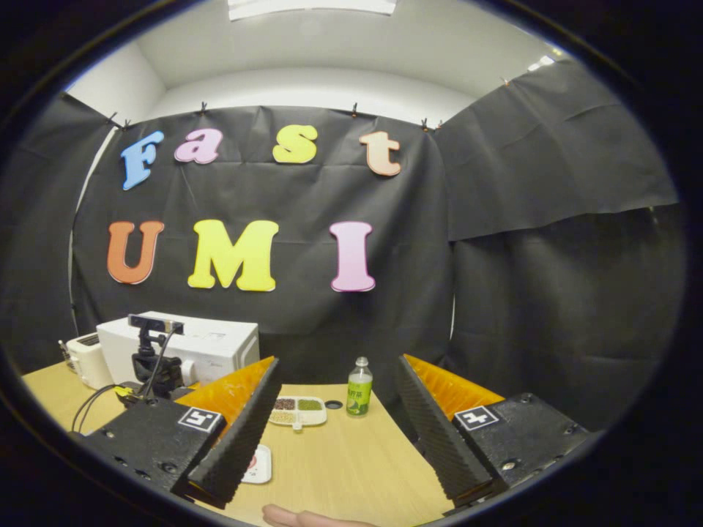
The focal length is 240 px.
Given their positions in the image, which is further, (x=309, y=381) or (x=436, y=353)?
(x=436, y=353)

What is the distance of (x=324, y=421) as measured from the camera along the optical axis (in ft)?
1.704

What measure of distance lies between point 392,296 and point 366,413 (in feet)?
1.720

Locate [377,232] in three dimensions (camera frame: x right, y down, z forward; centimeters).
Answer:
(10.5, -14.1, 93.0)

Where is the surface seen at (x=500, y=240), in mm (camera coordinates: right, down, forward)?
(569, -101, 760)

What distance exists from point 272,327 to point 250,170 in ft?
2.404

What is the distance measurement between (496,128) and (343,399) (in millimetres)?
1335

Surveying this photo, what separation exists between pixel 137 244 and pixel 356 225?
959 millimetres

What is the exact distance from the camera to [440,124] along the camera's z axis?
3.552 feet

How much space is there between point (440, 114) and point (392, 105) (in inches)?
13.99

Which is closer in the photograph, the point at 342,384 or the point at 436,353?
the point at 342,384

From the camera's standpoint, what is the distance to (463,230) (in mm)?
936

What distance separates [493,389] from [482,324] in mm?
310

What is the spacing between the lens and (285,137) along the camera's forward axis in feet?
2.907

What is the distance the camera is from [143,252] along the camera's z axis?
27.43 inches

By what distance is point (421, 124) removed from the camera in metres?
1.116

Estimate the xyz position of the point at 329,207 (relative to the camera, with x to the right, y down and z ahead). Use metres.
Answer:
(-0.083, -0.252, 0.904)

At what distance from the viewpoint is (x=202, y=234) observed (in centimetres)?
77.7

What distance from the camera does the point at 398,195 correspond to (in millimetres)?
967

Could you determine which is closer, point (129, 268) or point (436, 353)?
point (129, 268)

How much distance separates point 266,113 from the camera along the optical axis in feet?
2.852
